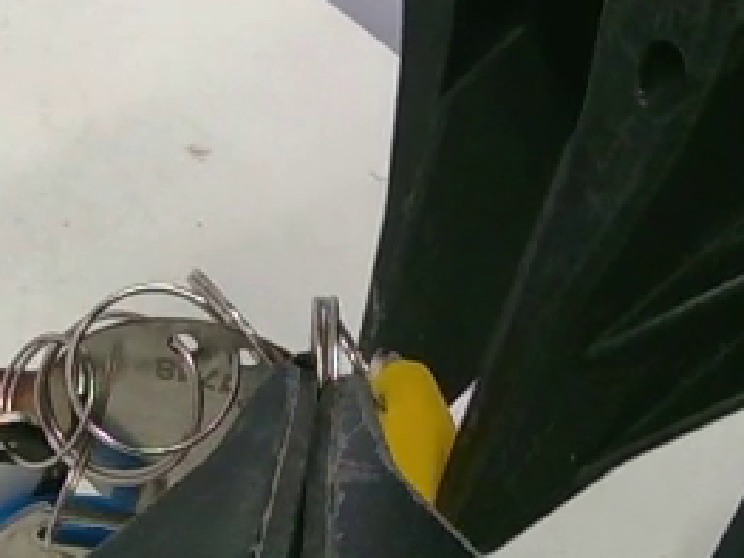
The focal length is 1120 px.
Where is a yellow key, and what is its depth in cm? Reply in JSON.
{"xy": [414, 414], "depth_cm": 16.4}
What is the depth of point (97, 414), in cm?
16.1
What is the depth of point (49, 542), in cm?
16.0
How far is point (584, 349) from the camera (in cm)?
15.9
